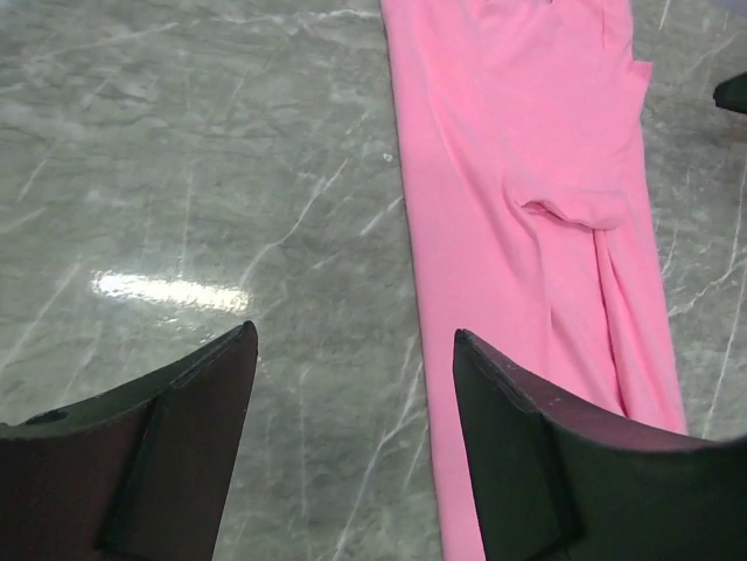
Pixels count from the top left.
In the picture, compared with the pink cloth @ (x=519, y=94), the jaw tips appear lower.
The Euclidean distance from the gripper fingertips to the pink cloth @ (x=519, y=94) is 13.1 inches.
